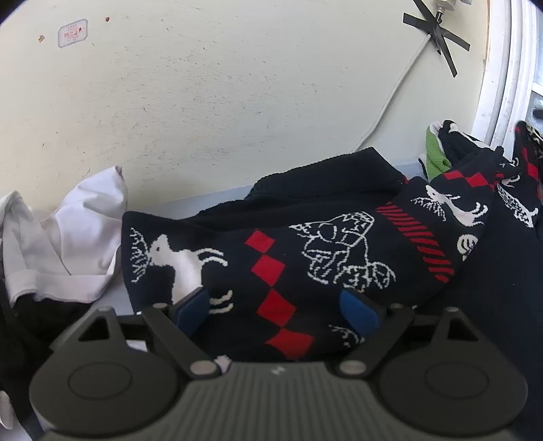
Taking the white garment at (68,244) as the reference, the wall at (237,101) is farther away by 8.7 centimetres.
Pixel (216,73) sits 21.1 centimetres from the camera.
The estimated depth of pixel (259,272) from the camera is 15.9 centimetres.
